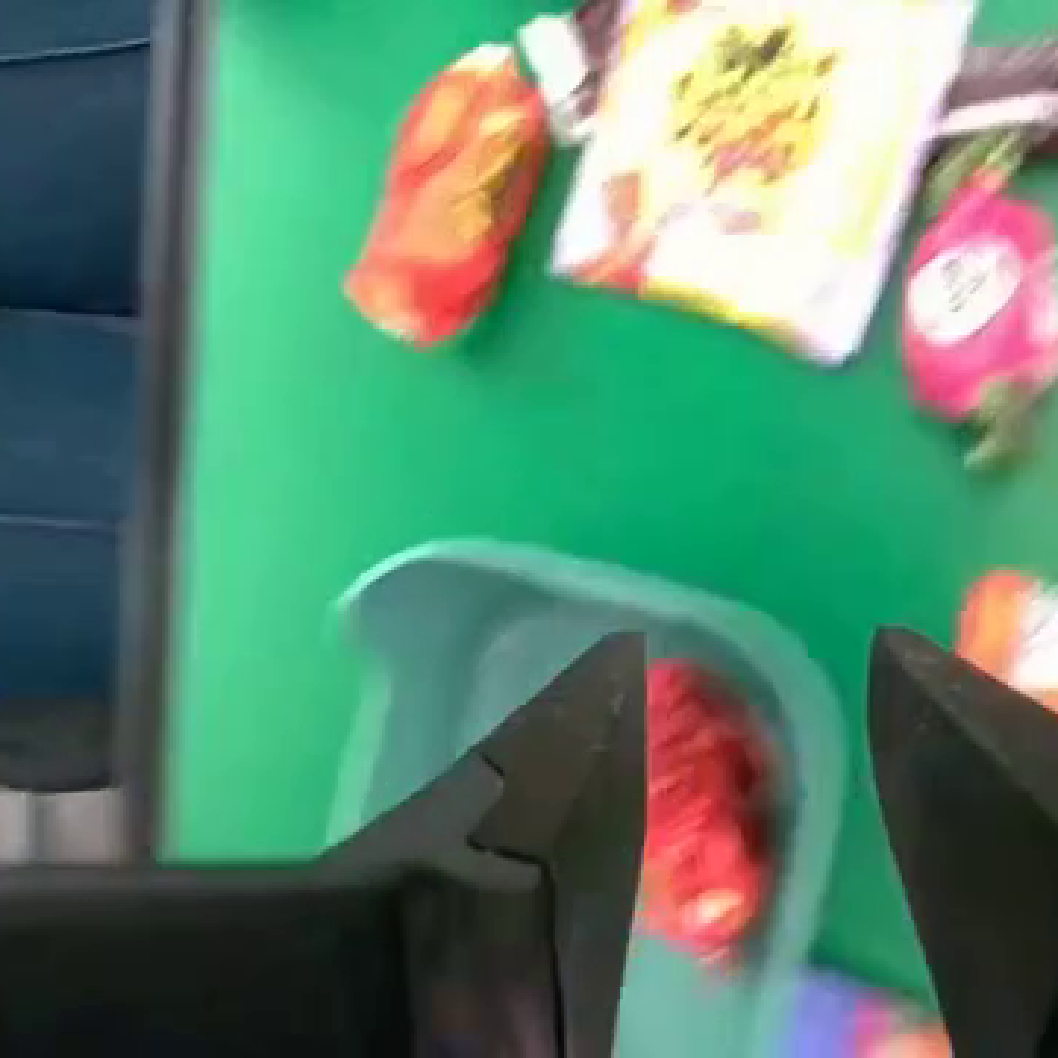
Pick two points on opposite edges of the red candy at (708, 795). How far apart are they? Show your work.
Real size ≈ 5.8 cm
Opposite edges: (703, 961), (713, 679)
Size in pixels = sqrt((713 - 703)^2 + (961 - 679)^2) = 282 px
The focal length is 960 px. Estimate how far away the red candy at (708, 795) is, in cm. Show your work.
Depth = focal length * real size / size in pixels = 960 * 5.8 / 282 = 19.7 cm
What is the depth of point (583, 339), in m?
0.247
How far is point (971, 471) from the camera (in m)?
0.222
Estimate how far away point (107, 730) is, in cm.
51.7
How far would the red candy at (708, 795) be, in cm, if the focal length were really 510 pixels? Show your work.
Depth = focal length * real size / size in pixels = 510 * 5.8 / 282 = 10.5 cm
